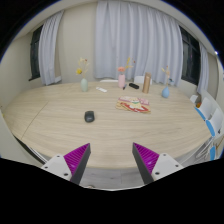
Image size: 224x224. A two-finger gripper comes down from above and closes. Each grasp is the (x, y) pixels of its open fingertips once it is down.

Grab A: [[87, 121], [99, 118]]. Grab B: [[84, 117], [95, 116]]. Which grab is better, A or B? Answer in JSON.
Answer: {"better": "B", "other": "finger_hits_object"}

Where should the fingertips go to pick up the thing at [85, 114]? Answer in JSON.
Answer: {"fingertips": [[83, 117], [95, 116]]}

